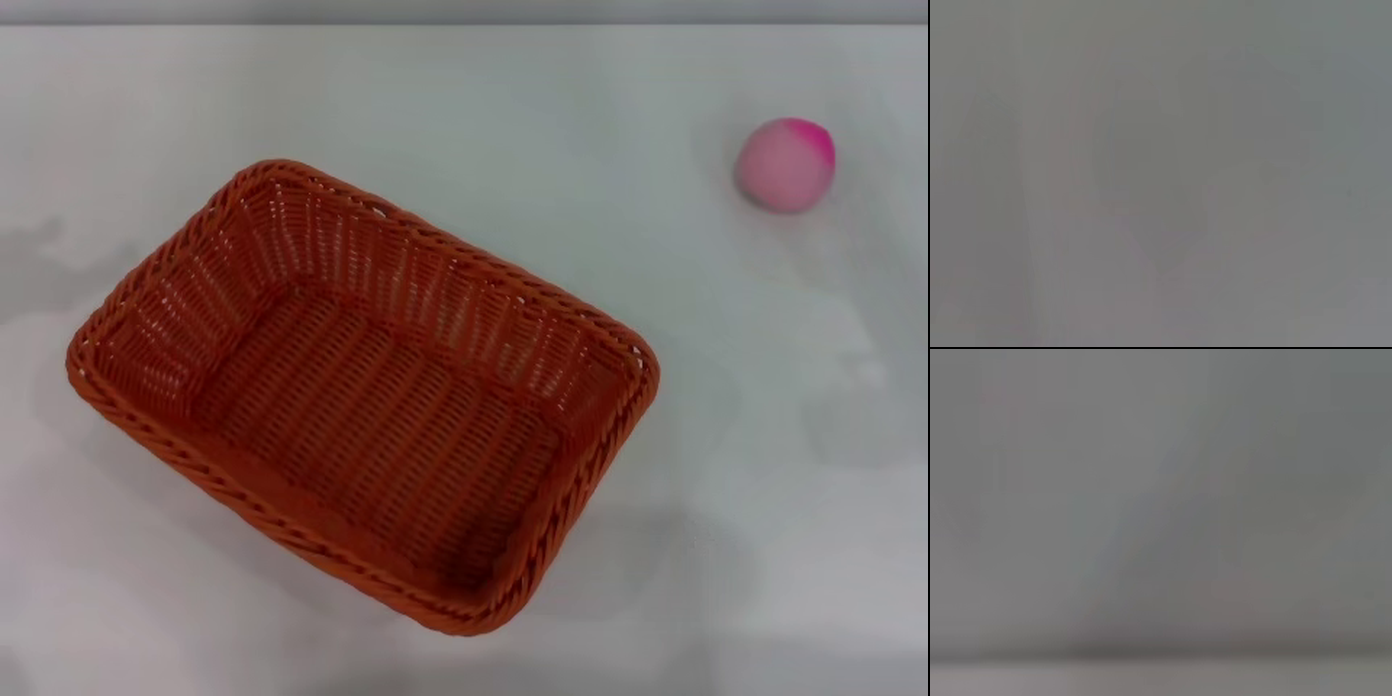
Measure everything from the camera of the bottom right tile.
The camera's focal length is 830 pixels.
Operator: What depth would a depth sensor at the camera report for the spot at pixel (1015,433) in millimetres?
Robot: About 464 millimetres.
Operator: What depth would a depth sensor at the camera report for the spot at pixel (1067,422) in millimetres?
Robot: About 467 millimetres.
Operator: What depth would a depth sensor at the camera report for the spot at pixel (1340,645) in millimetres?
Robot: About 620 millimetres.
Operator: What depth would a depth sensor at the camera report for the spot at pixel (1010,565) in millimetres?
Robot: About 510 millimetres.
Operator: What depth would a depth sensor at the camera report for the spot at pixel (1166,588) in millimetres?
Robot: About 547 millimetres.
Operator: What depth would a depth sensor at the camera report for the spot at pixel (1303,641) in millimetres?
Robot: About 606 millimetres.
